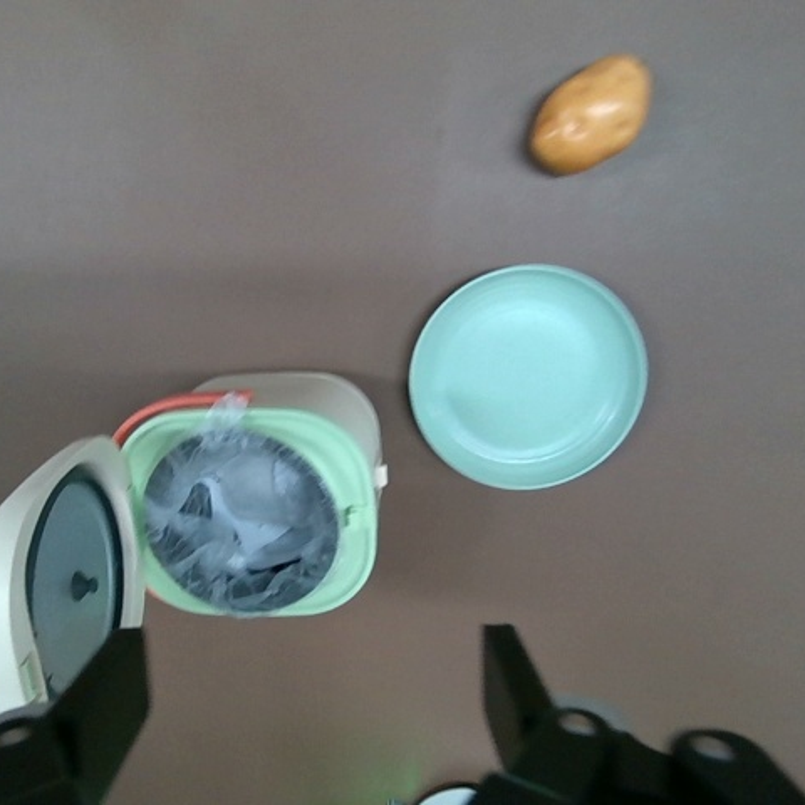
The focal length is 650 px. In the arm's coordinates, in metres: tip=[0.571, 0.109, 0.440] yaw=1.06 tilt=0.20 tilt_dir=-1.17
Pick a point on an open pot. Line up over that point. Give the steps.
Open pot: at (238, 510)
Spot straight below the gripper: (412, 323)
Gap right in the picture ≈ -0.108 m
Gap up in the picture ≈ -0.097 m
Picture right, in the arm's axes = (cos(yaw), sin(yaw)) = (cos(1.06), sin(1.06)) = (0.489, 0.872)
Picture up, in the arm's axes = (-sin(yaw), cos(yaw)) = (-0.872, 0.489)
Move = gap right * picture right + gap up * picture up = -0.108 * (0.489, 0.872) + (-0.097) * (-0.872, 0.489) = (0.032, -0.142) m
Target = tip + move = (0.571, 0.109) + (0.032, -0.142) = (0.603, -0.033) m
Length of the move = sqrt(0.032^2 + (-0.142)^2) = 0.146 m
Already lined up (within 0.02 m)? 0.146 >= 0.02, so no
